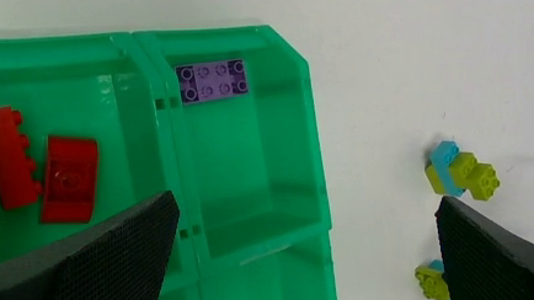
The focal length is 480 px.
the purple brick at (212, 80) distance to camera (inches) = 15.8
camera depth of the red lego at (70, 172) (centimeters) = 33.1
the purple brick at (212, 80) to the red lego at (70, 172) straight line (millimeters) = 130
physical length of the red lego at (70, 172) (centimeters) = 5.9
